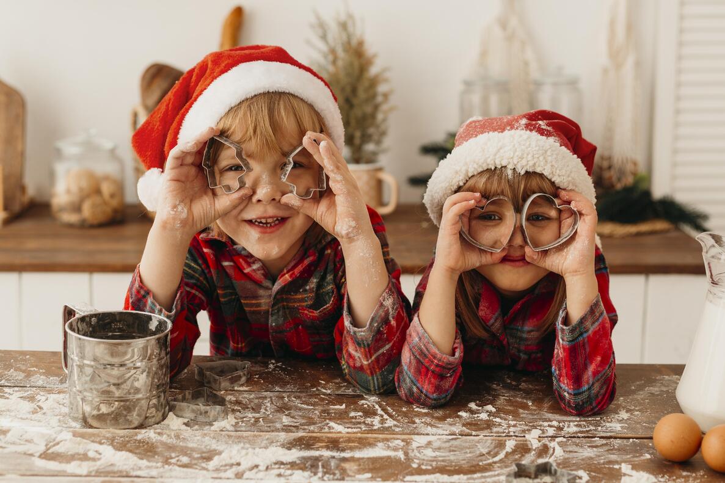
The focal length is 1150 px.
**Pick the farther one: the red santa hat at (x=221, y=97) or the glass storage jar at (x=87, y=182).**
the glass storage jar

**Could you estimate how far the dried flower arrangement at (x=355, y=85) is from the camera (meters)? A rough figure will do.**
2.23m

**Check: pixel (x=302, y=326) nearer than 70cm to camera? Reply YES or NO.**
NO

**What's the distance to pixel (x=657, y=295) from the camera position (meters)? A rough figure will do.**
1.99m

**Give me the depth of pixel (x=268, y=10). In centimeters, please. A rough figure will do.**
234cm

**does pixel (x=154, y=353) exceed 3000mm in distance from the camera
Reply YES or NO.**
NO

